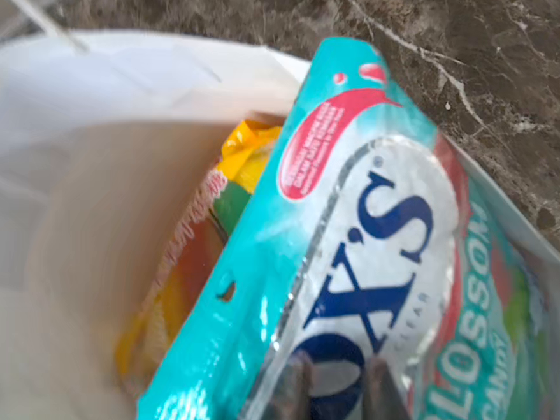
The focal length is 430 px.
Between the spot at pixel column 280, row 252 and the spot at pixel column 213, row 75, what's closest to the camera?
spot at pixel column 280, row 252
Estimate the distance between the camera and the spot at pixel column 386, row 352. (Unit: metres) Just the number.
0.097
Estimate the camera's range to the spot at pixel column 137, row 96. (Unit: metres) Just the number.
0.187
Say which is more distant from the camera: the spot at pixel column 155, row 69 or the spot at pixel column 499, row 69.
spot at pixel column 499, row 69
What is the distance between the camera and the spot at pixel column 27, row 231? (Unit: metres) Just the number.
0.189
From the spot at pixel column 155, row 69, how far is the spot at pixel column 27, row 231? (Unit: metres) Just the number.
0.080
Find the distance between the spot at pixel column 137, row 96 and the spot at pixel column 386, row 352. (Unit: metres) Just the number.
0.144
